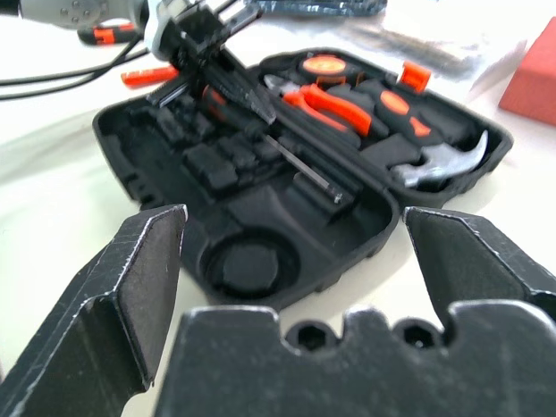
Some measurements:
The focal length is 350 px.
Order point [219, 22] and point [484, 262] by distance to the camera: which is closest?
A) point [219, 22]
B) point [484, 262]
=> B
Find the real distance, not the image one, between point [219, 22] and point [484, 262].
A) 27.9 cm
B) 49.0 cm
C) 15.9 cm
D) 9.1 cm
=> A
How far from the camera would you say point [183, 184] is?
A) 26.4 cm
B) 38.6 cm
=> A
